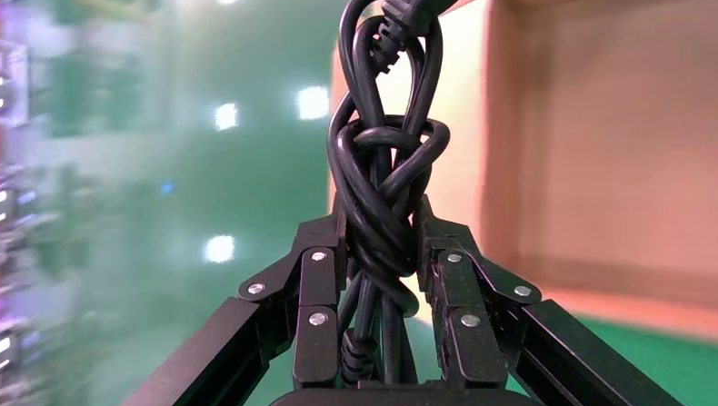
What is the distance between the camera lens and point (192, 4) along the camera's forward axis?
64.1 cm

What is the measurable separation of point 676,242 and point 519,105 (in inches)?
5.78

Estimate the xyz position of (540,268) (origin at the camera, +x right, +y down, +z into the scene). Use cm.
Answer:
(14.8, 5.4, 32.2)

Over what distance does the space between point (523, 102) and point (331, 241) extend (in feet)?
0.847

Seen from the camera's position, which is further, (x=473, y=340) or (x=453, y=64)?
(x=453, y=64)

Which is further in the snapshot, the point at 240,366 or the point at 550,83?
the point at 550,83

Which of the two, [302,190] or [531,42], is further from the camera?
[302,190]

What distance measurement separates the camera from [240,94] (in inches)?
22.51

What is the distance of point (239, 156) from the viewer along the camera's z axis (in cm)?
58.5

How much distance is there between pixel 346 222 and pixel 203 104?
0.578 metres

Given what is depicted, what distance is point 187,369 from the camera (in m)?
0.083

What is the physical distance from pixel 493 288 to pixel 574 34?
0.270 m

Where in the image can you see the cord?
(386, 190)

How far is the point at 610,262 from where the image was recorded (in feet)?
0.952

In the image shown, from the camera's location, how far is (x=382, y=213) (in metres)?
0.138

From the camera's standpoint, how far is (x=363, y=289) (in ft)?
0.493

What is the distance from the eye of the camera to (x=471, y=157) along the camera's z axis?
0.317 metres

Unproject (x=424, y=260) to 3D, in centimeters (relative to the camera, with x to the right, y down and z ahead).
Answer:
(2.2, 1.9, 13.4)
